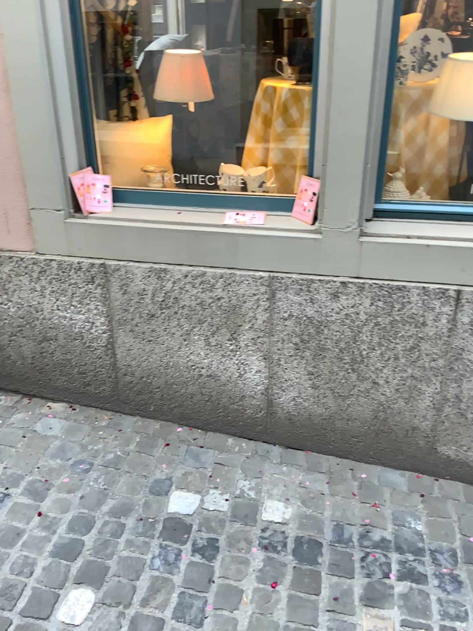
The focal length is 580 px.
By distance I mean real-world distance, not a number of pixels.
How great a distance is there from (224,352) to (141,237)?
0.53 metres

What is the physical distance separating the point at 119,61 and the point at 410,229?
4.23 ft

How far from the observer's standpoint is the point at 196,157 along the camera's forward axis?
12.2ft

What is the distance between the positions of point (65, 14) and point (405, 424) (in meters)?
1.85

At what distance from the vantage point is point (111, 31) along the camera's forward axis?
7.07 feet

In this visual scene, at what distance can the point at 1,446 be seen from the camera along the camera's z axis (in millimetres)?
2186

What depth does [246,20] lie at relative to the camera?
325 cm

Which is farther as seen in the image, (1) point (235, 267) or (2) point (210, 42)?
(2) point (210, 42)

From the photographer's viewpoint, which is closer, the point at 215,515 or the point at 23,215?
the point at 215,515

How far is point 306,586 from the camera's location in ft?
5.85

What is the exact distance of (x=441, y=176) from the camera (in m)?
2.28

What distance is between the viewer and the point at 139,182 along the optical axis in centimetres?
224

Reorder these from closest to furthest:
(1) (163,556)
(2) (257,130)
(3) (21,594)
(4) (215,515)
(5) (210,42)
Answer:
(3) (21,594) < (1) (163,556) < (4) (215,515) < (2) (257,130) < (5) (210,42)

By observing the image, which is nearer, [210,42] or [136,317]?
[136,317]

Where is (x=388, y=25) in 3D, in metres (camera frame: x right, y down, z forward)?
(0.46, -0.88, 1.74)

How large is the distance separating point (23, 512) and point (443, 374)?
149 centimetres

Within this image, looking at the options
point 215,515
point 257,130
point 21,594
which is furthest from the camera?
point 257,130

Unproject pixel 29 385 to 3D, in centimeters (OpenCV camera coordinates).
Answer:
(-87, 29, 247)

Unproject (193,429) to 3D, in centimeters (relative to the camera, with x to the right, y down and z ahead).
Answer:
(-17, 46, 237)

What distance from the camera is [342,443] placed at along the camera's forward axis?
226 cm

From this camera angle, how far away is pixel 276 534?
1.94 m

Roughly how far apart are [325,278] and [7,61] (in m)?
1.27

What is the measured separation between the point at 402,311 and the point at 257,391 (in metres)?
0.63
